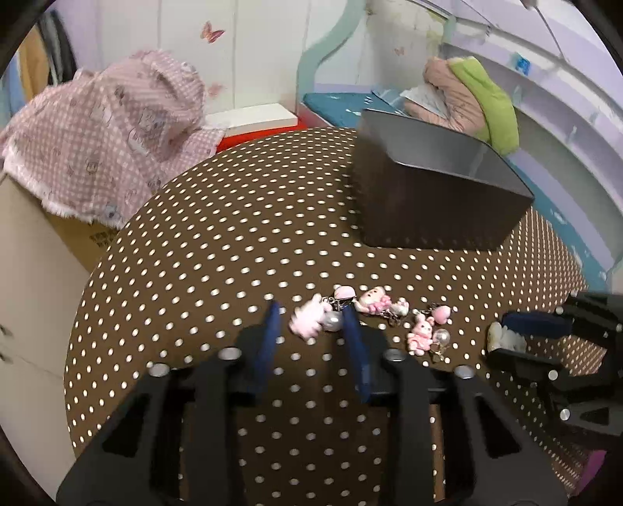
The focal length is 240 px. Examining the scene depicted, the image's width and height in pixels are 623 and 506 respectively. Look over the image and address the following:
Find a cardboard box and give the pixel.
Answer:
[85,239]

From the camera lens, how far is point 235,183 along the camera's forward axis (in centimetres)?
19.8

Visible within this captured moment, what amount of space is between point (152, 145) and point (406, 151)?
780mm

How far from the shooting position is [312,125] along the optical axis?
116.6 centimetres

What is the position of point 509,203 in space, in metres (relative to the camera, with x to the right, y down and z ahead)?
(0.145, -0.035, 0.128)

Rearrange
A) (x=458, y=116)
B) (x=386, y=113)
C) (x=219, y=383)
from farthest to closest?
(x=458, y=116)
(x=386, y=113)
(x=219, y=383)

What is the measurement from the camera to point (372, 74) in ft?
4.119

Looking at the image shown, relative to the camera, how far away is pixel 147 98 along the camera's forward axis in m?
0.477

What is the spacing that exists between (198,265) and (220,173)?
105 mm

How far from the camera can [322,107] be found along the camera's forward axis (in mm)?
1093

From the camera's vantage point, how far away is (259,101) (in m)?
1.177

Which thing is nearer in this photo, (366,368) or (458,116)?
(366,368)

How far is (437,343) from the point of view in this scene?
11.5cm

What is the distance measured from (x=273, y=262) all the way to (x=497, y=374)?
17.1 centimetres

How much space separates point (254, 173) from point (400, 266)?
149 mm

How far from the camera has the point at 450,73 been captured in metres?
0.857

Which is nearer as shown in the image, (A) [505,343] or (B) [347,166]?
(A) [505,343]

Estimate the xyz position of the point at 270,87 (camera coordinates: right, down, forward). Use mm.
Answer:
(-239, -939, 1130)
